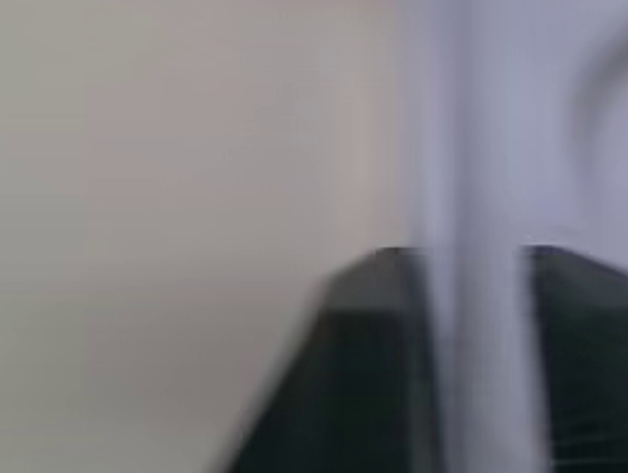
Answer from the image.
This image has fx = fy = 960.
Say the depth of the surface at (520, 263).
0.092 metres
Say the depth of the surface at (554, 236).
0.102 metres
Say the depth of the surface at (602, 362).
0.073 metres
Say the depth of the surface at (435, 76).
0.109 metres
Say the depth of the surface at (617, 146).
0.114 metres
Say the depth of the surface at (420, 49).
0.110 metres
